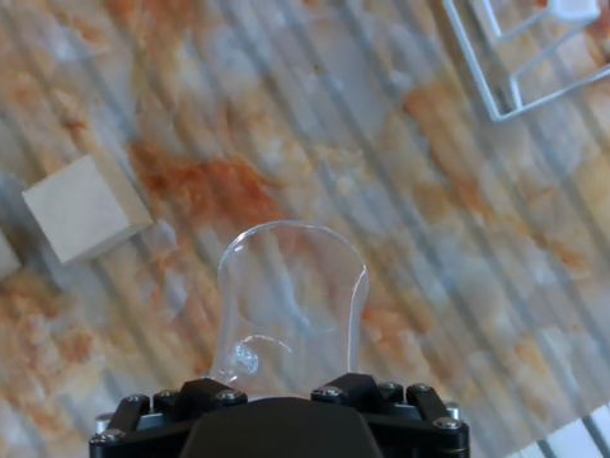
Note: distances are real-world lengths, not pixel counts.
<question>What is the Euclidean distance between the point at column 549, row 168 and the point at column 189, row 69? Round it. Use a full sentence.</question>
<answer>The estimated distance from the point at column 189, row 69 to the point at column 549, row 168 is 30 cm.</answer>
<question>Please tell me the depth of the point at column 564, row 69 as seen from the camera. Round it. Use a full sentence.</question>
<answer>Measured from the camera, the point at column 564, row 69 is 47 cm away.</answer>
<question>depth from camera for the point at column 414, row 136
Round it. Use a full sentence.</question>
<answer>The z-distance from the camera to the point at column 414, row 136 is 47 cm.</answer>
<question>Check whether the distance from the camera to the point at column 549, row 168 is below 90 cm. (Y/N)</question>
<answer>Y.</answer>
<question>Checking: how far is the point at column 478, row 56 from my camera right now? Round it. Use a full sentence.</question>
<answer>The estimated depth of the point at column 478, row 56 from the camera is 47 cm.</answer>
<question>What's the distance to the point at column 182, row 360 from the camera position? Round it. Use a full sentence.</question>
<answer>The distance from the camera to the point at column 182, row 360 is 48 cm.</answer>
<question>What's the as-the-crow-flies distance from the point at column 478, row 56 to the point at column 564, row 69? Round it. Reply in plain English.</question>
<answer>Straight-line distance, the point at column 478, row 56 to the point at column 564, row 69: 7 cm.</answer>
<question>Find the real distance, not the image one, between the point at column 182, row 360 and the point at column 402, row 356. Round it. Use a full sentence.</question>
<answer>Going straight from the point at column 182, row 360 to the point at column 402, row 356 covers 18 cm.</answer>
